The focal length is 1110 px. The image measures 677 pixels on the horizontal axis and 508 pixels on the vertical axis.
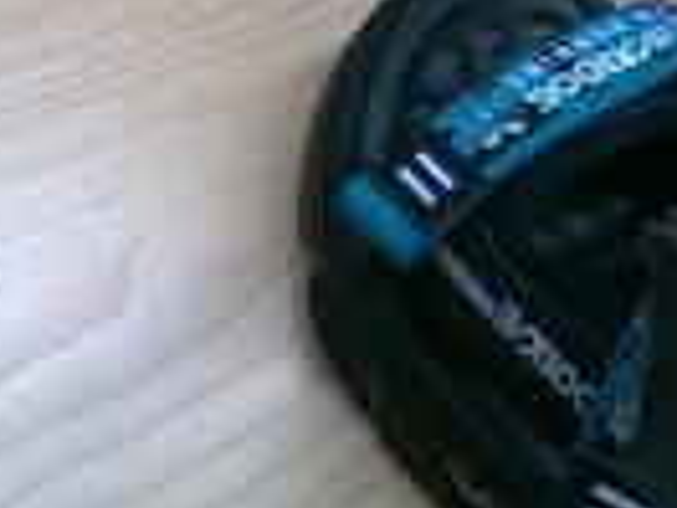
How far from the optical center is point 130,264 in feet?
0.715

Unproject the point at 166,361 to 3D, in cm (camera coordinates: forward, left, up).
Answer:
(20.8, 3.3, -2.1)

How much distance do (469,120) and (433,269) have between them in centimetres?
2.5

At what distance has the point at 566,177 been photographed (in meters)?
0.189

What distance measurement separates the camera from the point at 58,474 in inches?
7.54

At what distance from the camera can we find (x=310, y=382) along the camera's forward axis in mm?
214

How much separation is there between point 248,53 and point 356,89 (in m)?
0.052

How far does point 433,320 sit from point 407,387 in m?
0.013

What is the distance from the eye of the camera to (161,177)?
23.1 cm

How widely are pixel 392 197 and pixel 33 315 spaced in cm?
7.3

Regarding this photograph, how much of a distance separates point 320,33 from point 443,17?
0.048 metres

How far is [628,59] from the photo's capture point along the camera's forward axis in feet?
0.634

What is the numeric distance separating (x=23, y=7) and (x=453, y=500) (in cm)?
14.2

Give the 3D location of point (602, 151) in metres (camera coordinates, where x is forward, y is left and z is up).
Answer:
(0.189, -0.043, 0.017)

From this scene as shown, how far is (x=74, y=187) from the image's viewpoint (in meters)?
0.224

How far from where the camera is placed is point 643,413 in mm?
107

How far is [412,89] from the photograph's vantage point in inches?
8.38

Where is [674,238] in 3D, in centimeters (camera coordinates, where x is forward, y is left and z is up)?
(10.2, -2.9, 0.1)
